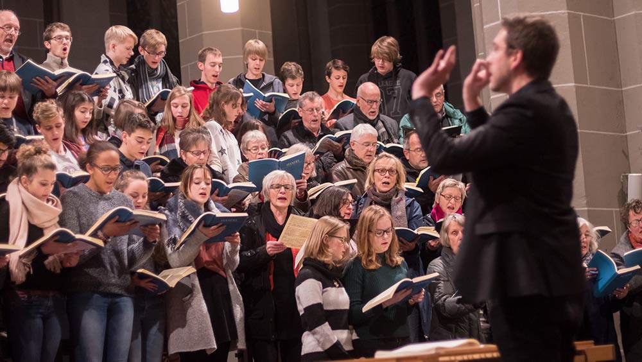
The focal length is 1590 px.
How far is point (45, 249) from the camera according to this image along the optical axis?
7533 mm

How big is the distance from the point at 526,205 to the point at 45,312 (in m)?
3.88

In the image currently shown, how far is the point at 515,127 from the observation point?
4.57 metres

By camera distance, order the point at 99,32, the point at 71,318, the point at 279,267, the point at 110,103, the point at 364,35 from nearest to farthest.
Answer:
the point at 71,318
the point at 279,267
the point at 110,103
the point at 99,32
the point at 364,35

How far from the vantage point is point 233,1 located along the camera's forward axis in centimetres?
1781

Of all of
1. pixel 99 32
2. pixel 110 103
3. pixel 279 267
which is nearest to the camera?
pixel 279 267

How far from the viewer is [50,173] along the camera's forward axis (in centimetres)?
780

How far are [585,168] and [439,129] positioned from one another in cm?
893

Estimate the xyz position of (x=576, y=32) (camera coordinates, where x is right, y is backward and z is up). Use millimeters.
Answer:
(2183, -13594, 1272)

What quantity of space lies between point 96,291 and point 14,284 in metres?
0.52

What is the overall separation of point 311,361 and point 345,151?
3954mm

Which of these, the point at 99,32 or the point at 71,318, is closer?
the point at 71,318

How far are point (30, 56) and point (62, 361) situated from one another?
499 inches

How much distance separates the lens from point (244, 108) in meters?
12.4

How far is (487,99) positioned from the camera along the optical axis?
1452cm

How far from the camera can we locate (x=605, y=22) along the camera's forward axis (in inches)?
555

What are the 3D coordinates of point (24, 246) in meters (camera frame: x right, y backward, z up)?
(-1.44, -7.72, -0.32)

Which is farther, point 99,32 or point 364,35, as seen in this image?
point 364,35

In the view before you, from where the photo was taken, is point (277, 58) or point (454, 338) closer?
point (454, 338)

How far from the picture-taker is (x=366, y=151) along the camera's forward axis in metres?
12.1

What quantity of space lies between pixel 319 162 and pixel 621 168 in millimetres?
2974

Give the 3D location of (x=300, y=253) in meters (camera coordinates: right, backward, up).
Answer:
(-0.12, -9.33, -0.42)

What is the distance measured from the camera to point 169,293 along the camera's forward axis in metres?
9.01
